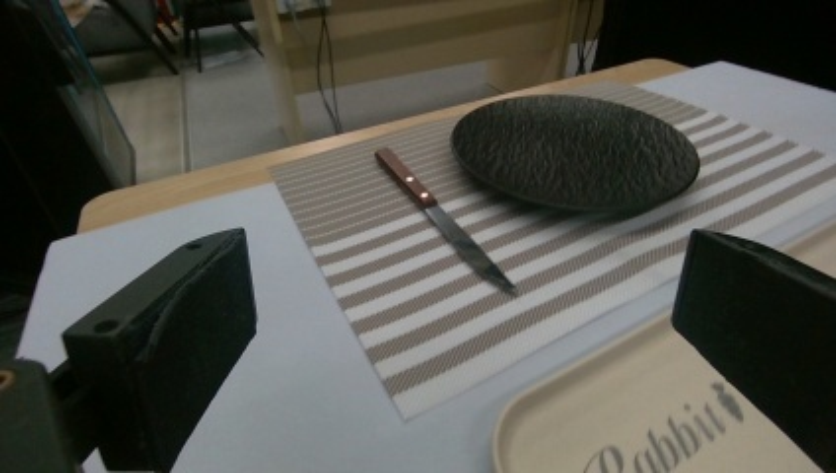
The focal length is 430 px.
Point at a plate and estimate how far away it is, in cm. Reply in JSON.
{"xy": [576, 152], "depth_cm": 39.5}
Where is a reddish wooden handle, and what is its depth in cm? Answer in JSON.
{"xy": [387, 158], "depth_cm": 39.4}
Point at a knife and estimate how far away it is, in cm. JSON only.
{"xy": [468, 251], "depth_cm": 30.2}
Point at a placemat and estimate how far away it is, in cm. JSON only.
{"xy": [444, 330], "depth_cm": 25.4}
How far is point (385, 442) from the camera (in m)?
0.20
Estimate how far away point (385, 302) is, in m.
0.27
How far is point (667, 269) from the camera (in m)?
0.28
